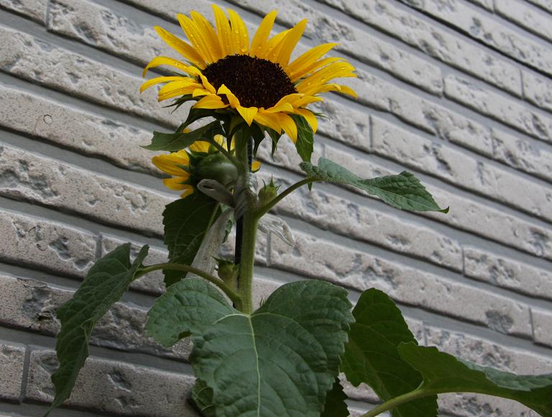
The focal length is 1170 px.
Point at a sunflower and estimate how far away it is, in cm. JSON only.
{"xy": [249, 71], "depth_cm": 82.3}
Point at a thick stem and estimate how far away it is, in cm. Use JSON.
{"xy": [246, 227], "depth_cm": 82.8}
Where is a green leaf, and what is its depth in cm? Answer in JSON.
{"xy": [89, 313], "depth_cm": 79.7}
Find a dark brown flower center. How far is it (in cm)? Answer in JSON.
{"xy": [250, 80], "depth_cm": 81.7}
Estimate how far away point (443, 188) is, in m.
1.231
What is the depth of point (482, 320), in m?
1.193
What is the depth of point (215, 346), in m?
0.706
